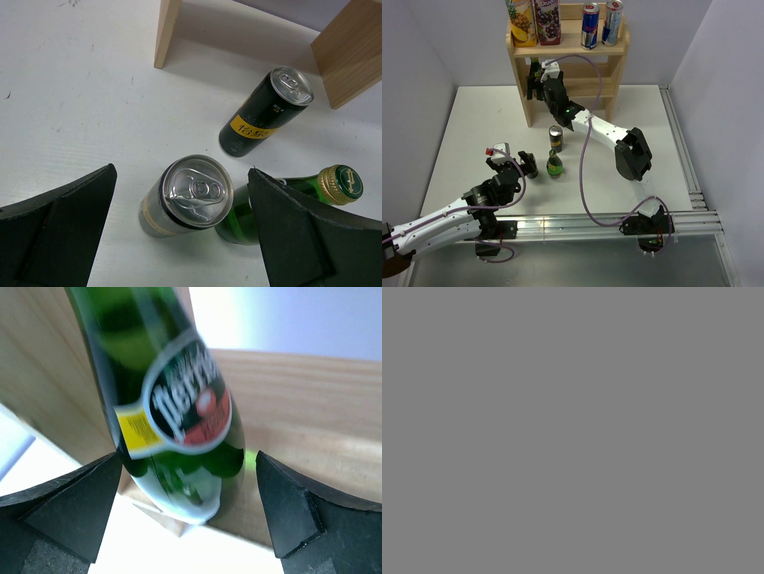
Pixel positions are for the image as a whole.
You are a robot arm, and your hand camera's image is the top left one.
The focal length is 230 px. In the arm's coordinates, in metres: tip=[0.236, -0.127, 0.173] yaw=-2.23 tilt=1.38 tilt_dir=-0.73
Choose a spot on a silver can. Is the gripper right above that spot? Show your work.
Silver can: pixel (188, 194)
Spot straight below the gripper: (172, 182)
Error right in the image ≈ 0.012 m
Error up in the image ≈ -0.007 m
Image right, in the arm's axes = (cos(yaw), sin(yaw)) = (cos(-2.23), sin(-2.23)) = (-0.612, -0.790)
Image up, in the arm's axes = (-sin(yaw), cos(yaw)) = (0.790, -0.612)
Move = error right × image right + error up × image up = 0.012 × (-0.612, -0.790) + (-0.007) × (0.790, -0.612) = (-0.013, -0.005) m
Goal = tip + move = (0.236, -0.127) + (-0.013, -0.005) = (0.223, -0.132) m
Distance to move = √((-0.013)² + (-0.005)²) = 0.014 m
Lined up (within 0.02 m)? 0.014 < 0.02, so yes
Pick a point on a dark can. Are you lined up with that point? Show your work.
Dark can: pixel (265, 113)
Spot straight below the gripper: (172, 182)
Error right in the image ≈ 0.112 m
Error up in the image ≈ 0.105 m
Image right, in the arm's axes = (cos(yaw), sin(yaw)) = (cos(-2.23), sin(-2.23)) = (-0.612, -0.790)
Image up, in the arm's axes = (-sin(yaw), cos(yaw)) = (0.790, -0.612)
Move = error right × image right + error up × image up = 0.112 × (-0.612, -0.790) + 0.105 × (0.790, -0.612) = (0.014, -0.153) m
Goal = tip + move = (0.236, -0.127) + (0.014, -0.153) = (0.250, -0.280) m
Distance to move = √(0.014² + (-0.153)²) = 0.154 m
Lined up (within 0.02 m)? 0.154 ≥ 0.02, so no
